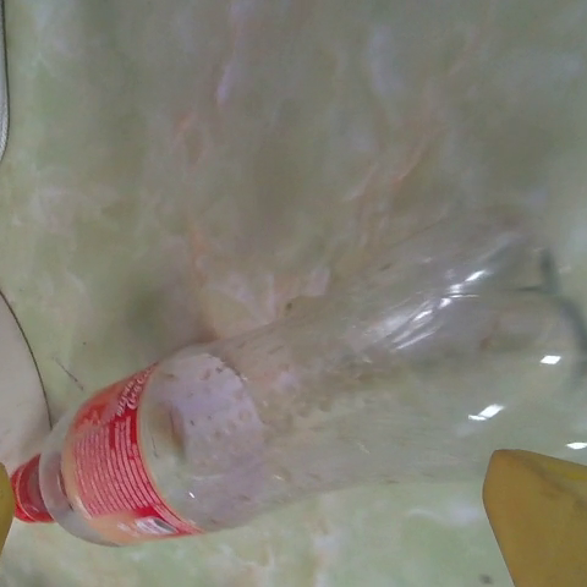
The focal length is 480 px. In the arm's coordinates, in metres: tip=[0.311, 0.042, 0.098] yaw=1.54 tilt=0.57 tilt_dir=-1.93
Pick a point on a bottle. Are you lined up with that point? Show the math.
Bottle: pixel (443, 360)
Where the gripper would land: (373, 342)
Error right in the picture: about 0.022 m
Error up in the picture: about -0.002 m
Picture right, in the arm's axes = (cos(yaw), sin(yaw)) = (cos(1.54), sin(1.54)) = (0.031, 1.000)
Picture up, in the arm's axes = (-sin(yaw), cos(yaw)) = (-1.000, 0.031)
Move = error right * picture right + error up * picture up = 0.022 * (0.031, 1.000) + (-0.002) * (-1.000, 0.031) = (0.003, 0.022) m
New position = tip + move = (0.311, 0.042) + (0.003, 0.022) = (0.314, 0.064) m
Distance to move = sqrt(0.003^2 + 0.022^2) = 0.022 m
Lined up (within 0.02 m)? 0.022 >= 0.02, so no
